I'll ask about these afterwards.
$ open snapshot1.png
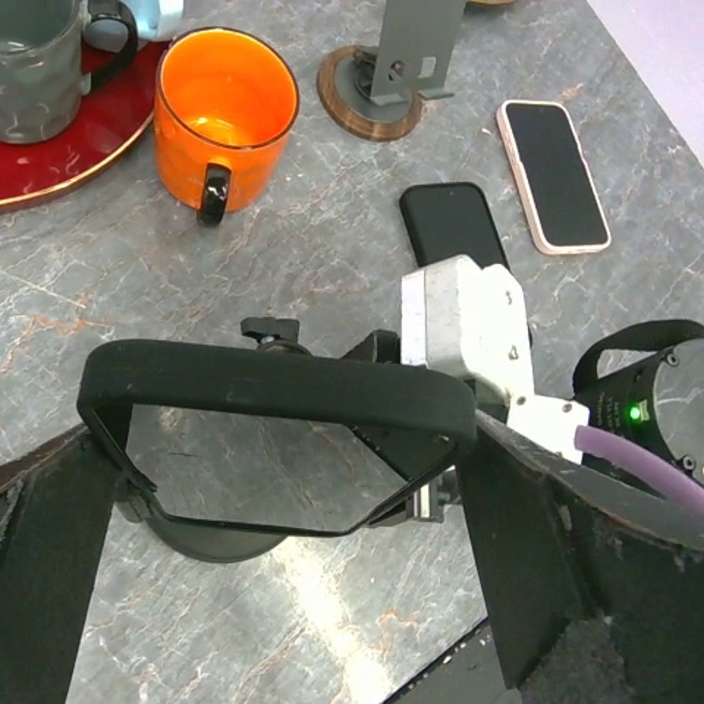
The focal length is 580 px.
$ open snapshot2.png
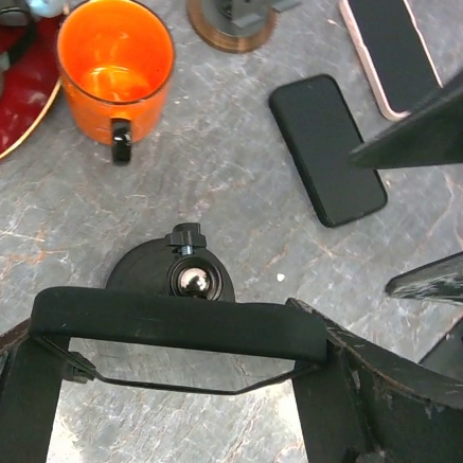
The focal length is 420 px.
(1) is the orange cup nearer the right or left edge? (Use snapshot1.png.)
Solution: left
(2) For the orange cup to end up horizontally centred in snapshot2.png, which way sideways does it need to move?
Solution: right
